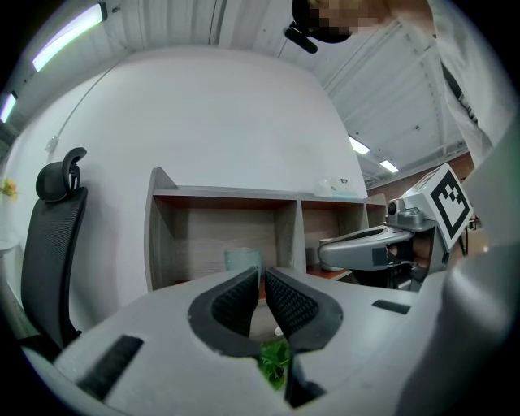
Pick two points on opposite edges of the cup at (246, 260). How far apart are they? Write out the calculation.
True size ≈ 7.3 cm
Edge pixels: (224, 258), (262, 263)
Size in the image = sqrt((262 - 224)^2 + (263 - 258)^2) = 38 px
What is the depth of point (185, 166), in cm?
33.8
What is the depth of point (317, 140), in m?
0.56
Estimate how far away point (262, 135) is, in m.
0.45
